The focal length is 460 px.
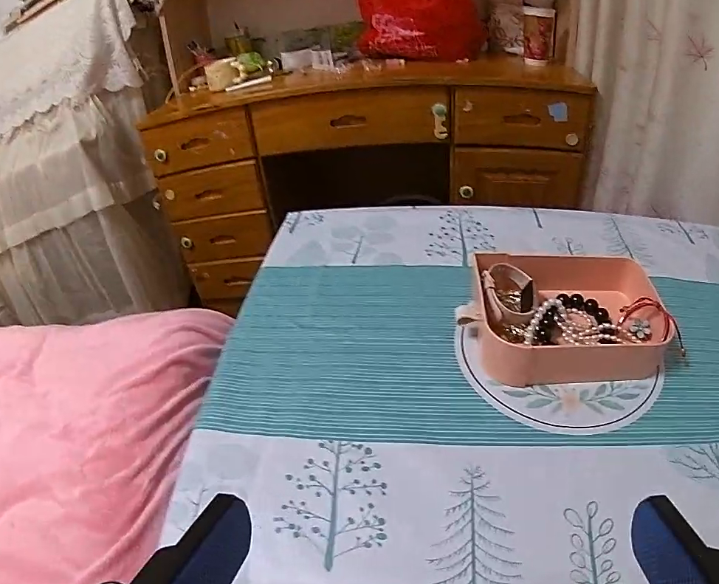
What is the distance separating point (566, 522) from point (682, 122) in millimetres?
728

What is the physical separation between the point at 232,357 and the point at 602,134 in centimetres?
96.8

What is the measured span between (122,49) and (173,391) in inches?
43.03

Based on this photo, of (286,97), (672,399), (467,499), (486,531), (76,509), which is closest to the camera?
(486,531)

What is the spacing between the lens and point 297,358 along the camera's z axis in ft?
1.415

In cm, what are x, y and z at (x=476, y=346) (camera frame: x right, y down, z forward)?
(10.8, 5.0, 40.9)

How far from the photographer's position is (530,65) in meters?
1.088

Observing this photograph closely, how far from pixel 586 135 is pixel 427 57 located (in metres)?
0.469

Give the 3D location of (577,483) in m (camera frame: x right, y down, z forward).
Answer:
(0.160, 0.140, 0.286)

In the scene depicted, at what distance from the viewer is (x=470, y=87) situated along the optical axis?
981 millimetres

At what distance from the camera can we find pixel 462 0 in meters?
1.002

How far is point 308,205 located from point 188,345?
90.5 cm

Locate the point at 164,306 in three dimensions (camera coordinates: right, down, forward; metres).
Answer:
(-0.652, 0.025, 1.425)

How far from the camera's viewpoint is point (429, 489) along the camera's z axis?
306 mm

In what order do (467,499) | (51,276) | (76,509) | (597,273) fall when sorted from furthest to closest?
(51,276) → (76,509) → (597,273) → (467,499)

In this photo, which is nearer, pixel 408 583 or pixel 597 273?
pixel 408 583

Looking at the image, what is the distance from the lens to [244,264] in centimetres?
138.9

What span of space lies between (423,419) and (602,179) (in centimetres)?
87.9

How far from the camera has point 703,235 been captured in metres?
0.518

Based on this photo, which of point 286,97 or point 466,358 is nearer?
point 466,358

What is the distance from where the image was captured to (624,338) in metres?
0.385

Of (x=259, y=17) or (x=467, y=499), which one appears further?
(x=259, y=17)

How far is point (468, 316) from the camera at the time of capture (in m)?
0.400
